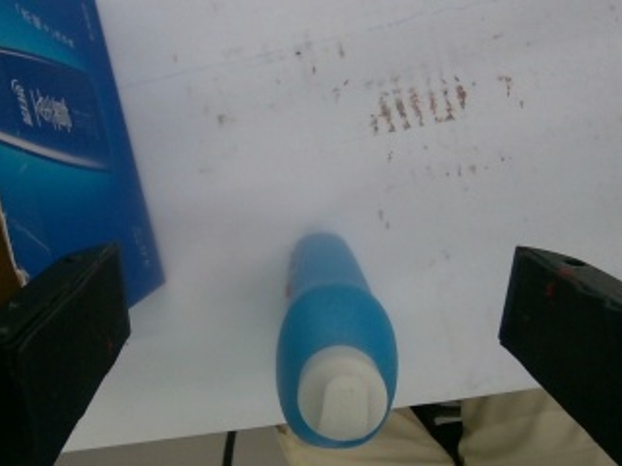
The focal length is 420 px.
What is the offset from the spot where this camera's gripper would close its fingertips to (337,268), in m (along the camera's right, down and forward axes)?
(0.014, 0.010, 0.102)

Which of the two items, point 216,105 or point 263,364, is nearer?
point 216,105

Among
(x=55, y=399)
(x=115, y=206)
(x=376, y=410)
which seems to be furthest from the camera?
(x=115, y=206)

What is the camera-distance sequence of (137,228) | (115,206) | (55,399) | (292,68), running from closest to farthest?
(55,399) → (115,206) → (137,228) → (292,68)

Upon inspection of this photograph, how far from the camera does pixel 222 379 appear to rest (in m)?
0.348

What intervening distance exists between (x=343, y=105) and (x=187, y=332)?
0.219 meters

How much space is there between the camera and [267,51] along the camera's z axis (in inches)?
12.40

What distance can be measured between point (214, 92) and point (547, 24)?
9.72 inches

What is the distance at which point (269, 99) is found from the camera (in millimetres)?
320

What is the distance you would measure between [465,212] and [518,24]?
140 millimetres

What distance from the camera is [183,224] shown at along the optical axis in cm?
32.7

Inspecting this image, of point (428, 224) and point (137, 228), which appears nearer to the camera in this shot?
point (137, 228)

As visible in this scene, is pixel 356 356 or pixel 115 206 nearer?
pixel 356 356

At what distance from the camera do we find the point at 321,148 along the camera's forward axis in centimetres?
32.6

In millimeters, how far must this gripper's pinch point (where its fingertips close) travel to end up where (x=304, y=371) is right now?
62

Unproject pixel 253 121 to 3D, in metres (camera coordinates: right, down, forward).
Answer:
(-0.044, -0.086, 0.321)

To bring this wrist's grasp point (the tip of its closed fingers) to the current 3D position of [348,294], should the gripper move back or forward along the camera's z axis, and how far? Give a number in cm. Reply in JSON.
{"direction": "forward", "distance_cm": 6.5}

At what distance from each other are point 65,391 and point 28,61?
202 mm

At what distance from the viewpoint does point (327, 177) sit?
0.329 meters

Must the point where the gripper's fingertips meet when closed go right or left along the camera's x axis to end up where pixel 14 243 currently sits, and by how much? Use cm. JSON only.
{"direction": "left", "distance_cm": 12.5}

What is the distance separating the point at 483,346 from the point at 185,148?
0.285m

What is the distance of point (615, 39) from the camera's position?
12.71 inches

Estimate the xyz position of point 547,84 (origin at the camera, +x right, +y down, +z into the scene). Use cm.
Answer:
(17.2, -10.9, 32.6)

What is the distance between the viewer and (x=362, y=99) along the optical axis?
0.323 m

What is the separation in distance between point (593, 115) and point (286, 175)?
0.756ft

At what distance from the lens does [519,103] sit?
0.328m

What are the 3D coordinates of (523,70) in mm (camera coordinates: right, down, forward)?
(155, -119, 324)
